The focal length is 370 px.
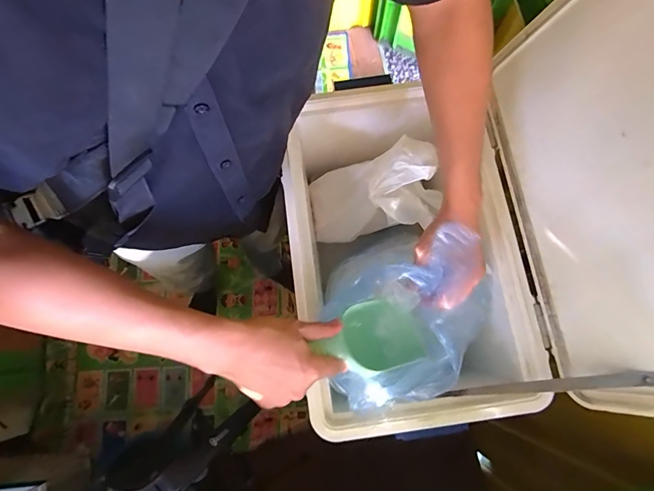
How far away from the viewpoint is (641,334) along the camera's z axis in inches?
15.62

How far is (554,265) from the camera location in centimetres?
47.5

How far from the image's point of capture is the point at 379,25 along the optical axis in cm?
149.2

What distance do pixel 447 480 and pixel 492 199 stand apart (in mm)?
1003

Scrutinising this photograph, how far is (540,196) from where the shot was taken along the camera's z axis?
0.483 m

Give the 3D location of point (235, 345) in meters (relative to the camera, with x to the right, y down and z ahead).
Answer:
(-0.087, 0.095, 0.351)

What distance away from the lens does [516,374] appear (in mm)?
513

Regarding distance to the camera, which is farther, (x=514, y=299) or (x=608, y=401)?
(x=514, y=299)

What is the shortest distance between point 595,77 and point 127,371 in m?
1.355

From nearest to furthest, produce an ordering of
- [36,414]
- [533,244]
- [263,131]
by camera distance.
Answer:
[263,131] < [533,244] < [36,414]

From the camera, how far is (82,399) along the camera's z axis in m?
1.195

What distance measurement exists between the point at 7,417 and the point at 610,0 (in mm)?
1507

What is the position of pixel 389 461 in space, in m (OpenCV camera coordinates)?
(0.195, 0.679, 1.162)

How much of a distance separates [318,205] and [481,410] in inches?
15.85

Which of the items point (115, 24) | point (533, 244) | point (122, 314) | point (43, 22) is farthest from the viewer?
point (533, 244)

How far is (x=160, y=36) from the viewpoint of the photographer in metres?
0.210

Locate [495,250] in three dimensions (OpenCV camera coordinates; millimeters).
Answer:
(243, 7, 532)

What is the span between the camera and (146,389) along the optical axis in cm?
117.5

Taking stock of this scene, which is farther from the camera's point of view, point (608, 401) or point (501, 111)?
point (501, 111)

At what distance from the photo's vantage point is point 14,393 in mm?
1016

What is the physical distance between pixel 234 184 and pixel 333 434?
1.075 ft

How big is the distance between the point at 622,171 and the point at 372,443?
107.7cm

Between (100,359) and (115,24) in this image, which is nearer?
(115,24)
